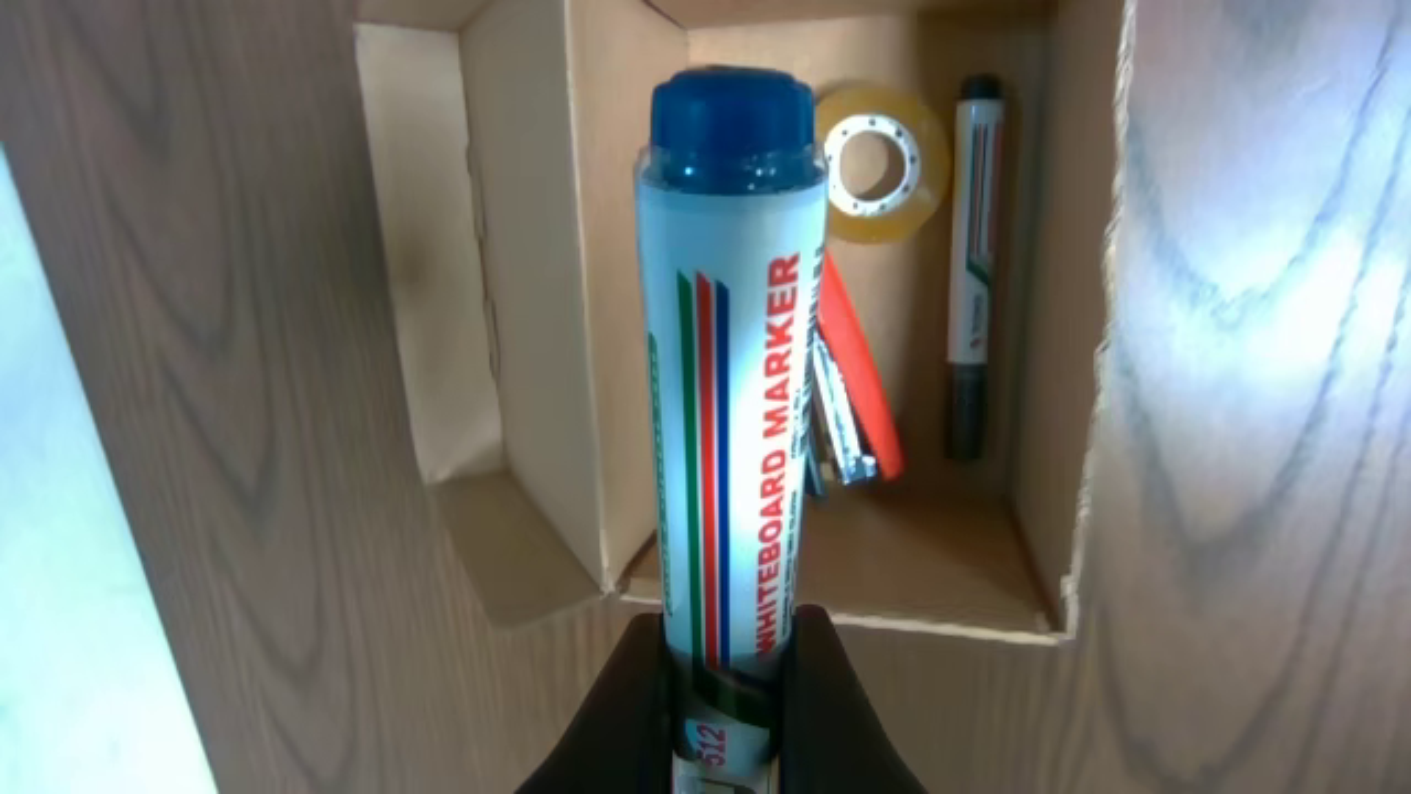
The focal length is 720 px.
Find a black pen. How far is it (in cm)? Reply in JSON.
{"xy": [971, 265], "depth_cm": 26.0}
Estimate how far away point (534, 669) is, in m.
0.380
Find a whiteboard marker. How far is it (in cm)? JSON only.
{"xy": [728, 376], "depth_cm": 6.3}
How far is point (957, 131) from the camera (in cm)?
25.3
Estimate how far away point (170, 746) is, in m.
0.448
